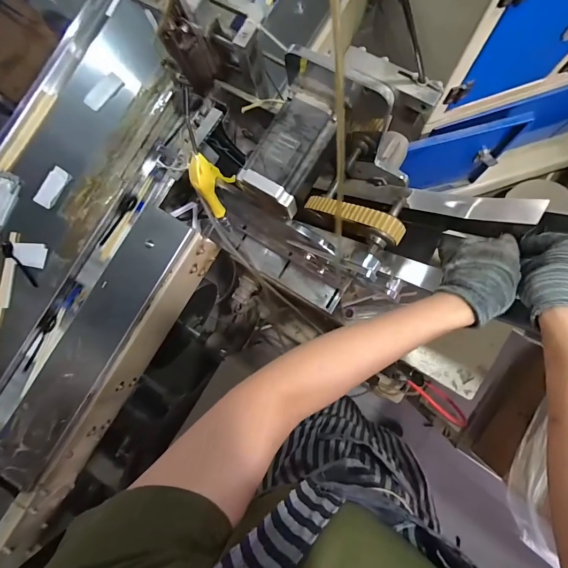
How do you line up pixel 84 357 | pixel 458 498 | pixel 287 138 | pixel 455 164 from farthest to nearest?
pixel 458 498 → pixel 455 164 → pixel 84 357 → pixel 287 138

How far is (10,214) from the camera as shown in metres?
0.74

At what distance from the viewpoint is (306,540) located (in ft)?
0.76

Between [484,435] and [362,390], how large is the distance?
0.60 metres

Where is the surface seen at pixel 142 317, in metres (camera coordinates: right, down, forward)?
(-0.281, 0.066, 0.688)

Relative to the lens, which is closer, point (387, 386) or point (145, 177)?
point (145, 177)

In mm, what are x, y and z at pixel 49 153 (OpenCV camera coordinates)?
(-542, -302, 800)

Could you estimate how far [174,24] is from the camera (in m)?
0.47

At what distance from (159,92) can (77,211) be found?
29.7 cm

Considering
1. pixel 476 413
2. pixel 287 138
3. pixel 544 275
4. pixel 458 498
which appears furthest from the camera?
pixel 458 498

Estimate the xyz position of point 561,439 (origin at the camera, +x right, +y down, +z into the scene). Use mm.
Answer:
(240, 135, 298)

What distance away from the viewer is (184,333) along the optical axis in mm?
1186

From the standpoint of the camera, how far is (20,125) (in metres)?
0.74

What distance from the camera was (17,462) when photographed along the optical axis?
670mm

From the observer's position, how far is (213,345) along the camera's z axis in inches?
46.11

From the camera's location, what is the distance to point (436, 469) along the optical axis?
1.29 metres

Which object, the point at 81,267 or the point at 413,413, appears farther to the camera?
the point at 413,413

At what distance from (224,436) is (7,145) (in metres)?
0.81

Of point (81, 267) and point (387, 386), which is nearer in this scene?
point (81, 267)

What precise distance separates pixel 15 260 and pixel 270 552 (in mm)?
753

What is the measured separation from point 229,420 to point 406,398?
4.035ft

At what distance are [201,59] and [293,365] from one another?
0.49 m

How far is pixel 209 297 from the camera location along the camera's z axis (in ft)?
4.03
